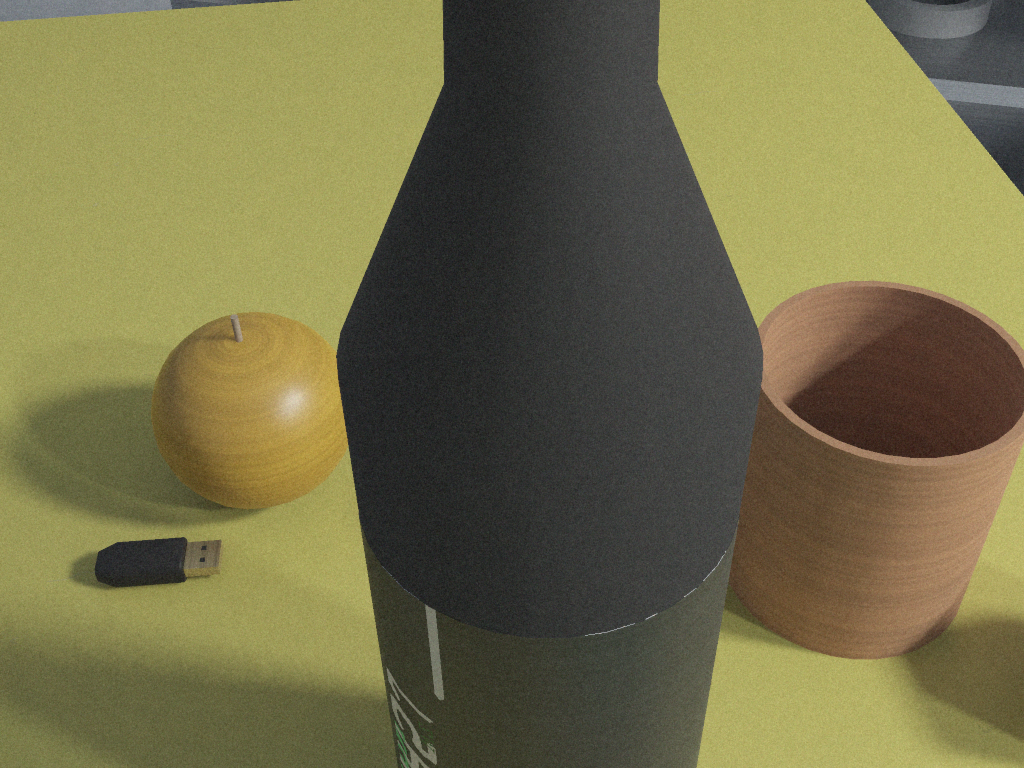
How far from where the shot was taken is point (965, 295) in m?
0.52

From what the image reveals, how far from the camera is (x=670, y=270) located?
0.589 feet

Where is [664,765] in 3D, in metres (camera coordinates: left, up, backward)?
(-0.033, -0.082, -0.256)

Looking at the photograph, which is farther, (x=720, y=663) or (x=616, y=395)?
(x=720, y=663)

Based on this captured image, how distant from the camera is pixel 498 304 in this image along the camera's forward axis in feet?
0.58

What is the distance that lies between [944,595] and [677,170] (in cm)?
23.8

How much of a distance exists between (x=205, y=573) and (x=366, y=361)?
0.772 ft

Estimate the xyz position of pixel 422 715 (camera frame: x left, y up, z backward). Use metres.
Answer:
(0.018, -0.068, -0.245)

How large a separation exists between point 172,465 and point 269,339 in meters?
0.06

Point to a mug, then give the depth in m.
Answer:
[861, 514], 0.337 m

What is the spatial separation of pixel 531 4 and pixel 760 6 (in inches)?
24.56

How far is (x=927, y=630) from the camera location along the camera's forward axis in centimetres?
37.8

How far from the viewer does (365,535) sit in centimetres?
22.7

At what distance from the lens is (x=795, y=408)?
0.41m

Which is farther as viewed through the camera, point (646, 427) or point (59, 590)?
point (59, 590)

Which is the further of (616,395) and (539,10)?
(616,395)

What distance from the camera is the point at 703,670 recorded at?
246 mm

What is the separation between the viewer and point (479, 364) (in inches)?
7.08
